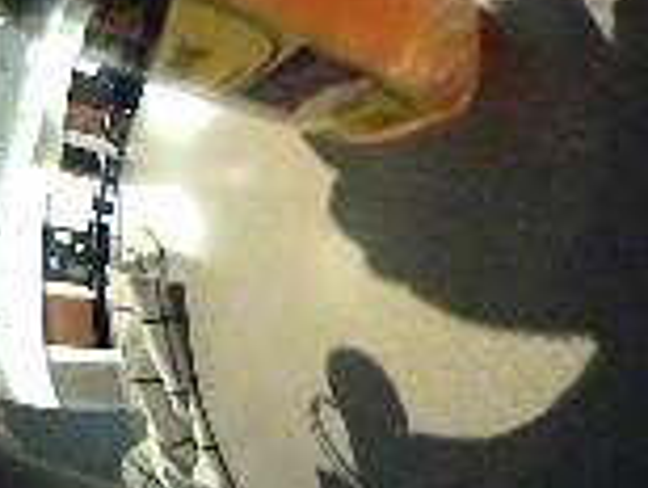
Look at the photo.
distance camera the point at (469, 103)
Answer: 6.6 cm
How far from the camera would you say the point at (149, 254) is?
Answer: 31.0 cm
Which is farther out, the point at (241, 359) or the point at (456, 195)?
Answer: the point at (241, 359)
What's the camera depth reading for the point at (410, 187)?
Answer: 8.3 cm
